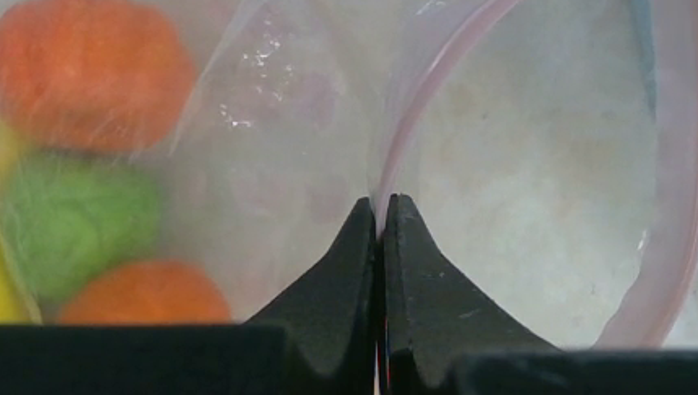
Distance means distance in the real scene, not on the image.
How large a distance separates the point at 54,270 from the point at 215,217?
7.7 centimetres

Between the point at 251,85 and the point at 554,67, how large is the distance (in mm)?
172

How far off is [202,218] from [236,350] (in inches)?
12.87

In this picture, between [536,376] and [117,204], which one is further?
[117,204]

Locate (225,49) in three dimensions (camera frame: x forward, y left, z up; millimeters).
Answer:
(366, 64, 78)

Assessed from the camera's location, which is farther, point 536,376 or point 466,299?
point 466,299

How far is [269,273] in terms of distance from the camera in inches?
14.27

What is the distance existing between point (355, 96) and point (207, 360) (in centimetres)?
35.0

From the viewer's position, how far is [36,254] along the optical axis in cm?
32.1

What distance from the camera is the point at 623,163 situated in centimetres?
40.1

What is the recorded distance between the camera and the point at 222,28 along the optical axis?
1.207 feet

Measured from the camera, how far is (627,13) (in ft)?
1.31

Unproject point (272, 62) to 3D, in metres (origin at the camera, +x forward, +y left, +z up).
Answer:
(0.371, 0.040, 0.072)

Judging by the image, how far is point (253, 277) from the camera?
1.176 feet

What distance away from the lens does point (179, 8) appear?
1.197ft

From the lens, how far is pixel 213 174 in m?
0.36

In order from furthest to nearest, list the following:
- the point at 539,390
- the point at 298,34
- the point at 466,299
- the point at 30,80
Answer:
the point at 298,34 > the point at 30,80 > the point at 466,299 > the point at 539,390

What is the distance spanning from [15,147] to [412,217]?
25.0 cm

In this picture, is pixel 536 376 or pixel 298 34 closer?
pixel 536 376

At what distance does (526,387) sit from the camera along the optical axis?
3.3 centimetres

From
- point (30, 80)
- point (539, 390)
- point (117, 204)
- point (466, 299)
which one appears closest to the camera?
point (539, 390)

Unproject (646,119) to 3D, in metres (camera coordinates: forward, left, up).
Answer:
(0.402, -0.175, 0.046)
